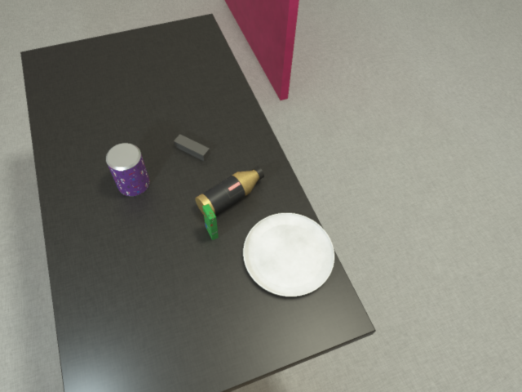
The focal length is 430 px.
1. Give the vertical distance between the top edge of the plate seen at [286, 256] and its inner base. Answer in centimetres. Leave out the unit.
1.2
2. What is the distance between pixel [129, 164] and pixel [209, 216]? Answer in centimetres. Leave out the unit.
21.0
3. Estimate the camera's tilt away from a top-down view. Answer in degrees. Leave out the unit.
33
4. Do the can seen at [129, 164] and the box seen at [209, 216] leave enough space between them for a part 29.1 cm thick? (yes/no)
no
